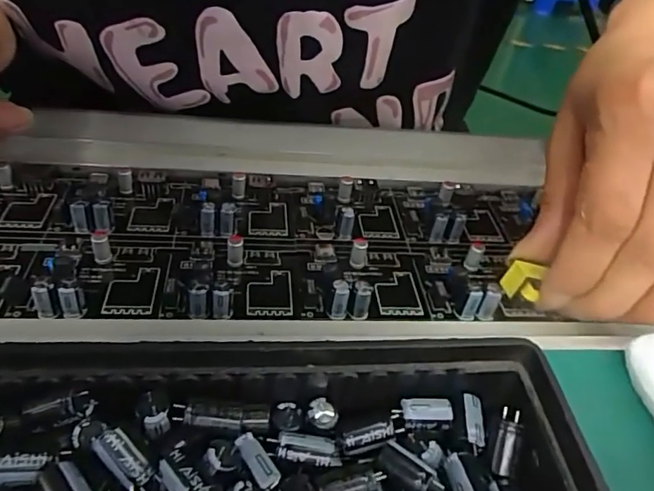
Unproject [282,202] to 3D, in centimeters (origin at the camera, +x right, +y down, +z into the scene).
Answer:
(-2.2, -2.1, 24.7)

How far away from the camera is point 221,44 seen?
0.798ft

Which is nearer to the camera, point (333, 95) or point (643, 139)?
point (643, 139)

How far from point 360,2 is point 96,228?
15.3cm

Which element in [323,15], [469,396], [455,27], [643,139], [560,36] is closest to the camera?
[469,396]

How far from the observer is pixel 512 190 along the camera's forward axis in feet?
0.900

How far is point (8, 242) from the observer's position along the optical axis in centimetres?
20.4

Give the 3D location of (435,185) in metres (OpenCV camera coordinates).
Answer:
(0.057, -0.032, 0.270)

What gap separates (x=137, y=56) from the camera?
24.8 centimetres

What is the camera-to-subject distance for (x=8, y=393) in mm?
118

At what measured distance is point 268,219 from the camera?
0.240 m

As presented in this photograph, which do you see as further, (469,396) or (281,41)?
(281,41)

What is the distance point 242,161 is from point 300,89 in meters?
0.048

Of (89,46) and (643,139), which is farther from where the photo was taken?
(89,46)

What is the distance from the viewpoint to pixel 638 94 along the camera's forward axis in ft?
0.556

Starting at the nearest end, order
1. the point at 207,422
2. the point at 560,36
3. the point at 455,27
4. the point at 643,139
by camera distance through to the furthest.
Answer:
1. the point at 207,422
2. the point at 643,139
3. the point at 455,27
4. the point at 560,36

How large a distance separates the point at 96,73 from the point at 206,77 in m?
0.058

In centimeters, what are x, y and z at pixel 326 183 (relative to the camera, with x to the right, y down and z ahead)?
(0.0, -3.2, 26.2)

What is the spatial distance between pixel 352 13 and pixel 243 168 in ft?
0.296

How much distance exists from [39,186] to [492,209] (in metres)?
0.220

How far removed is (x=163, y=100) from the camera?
0.272 m

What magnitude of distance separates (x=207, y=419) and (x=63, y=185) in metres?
0.167

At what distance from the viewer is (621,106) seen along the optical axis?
6.79 inches
